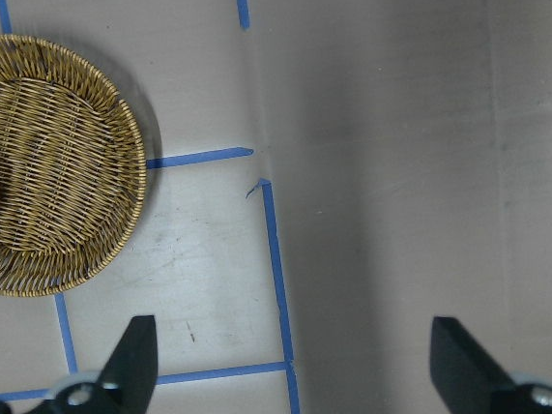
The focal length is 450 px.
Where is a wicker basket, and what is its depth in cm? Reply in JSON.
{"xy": [24, 106], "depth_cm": 45.2}
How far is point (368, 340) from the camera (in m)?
0.478
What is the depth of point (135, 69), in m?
0.451
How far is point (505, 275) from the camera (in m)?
0.467
